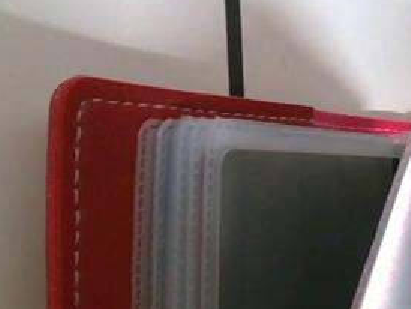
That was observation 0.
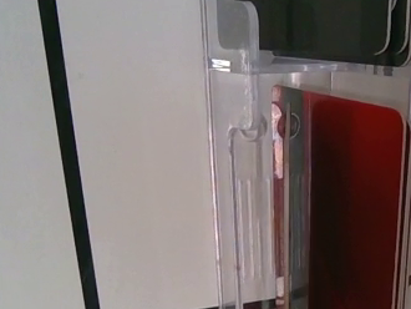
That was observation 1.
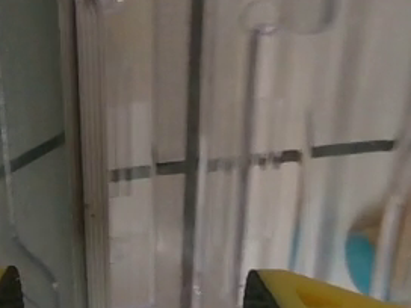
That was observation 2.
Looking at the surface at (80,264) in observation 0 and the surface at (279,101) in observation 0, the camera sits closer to the surface at (80,264) in observation 0.
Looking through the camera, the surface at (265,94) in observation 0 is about 128 mm away.
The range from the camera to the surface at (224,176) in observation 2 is 174 mm.
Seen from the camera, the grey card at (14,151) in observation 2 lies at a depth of 119 mm.
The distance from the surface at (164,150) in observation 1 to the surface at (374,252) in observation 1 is 64 mm.
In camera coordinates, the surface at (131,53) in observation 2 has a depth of 148 mm.
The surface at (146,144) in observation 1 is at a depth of 136 mm.
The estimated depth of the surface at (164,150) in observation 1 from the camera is 137 mm.
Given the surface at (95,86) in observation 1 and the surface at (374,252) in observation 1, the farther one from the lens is the surface at (95,86) in observation 1.
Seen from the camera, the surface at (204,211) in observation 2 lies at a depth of 178 mm.
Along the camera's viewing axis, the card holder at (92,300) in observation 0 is 98 mm out.
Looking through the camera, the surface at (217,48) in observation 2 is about 155 mm away.
